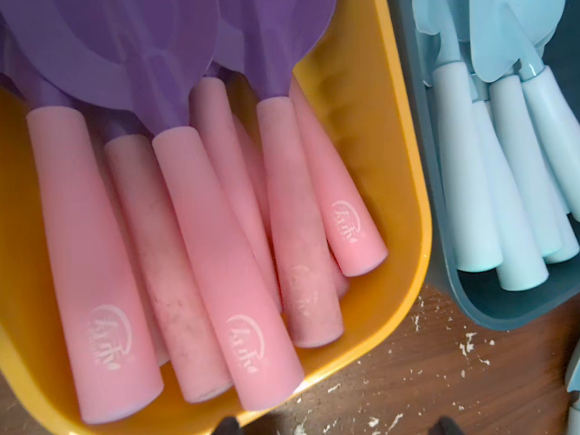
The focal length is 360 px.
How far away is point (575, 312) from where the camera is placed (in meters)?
0.312

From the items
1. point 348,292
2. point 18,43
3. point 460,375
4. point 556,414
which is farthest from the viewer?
point 556,414

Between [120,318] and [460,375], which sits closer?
[120,318]

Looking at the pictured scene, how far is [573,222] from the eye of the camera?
0.755 feet

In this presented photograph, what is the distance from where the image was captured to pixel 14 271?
138mm

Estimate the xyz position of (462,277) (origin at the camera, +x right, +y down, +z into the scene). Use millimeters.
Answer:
(107, 35, 214)

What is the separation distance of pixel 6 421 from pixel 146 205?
124 mm

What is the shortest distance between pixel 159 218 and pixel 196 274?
2.6cm

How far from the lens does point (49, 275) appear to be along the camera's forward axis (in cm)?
15.6

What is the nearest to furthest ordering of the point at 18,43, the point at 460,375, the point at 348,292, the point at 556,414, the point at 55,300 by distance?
the point at 18,43
the point at 55,300
the point at 348,292
the point at 460,375
the point at 556,414

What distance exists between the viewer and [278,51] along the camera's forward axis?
0.160 metres

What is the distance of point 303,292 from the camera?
0.162 meters

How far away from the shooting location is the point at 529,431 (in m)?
0.312

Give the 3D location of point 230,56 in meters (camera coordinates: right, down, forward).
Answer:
(-0.025, -0.067, 0.163)

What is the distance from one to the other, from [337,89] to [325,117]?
1.7 centimetres

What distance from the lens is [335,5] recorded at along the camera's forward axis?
0.515 ft

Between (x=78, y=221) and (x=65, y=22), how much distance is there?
0.214 feet

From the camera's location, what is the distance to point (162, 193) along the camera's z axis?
15.5cm

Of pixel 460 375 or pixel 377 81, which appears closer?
pixel 377 81

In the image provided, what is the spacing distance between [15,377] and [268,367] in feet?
0.260

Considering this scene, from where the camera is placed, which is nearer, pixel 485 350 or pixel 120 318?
pixel 120 318

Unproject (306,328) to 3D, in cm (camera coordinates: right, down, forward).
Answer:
(0.8, 4.5, 16.1)

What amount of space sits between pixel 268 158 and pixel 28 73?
9.0 centimetres
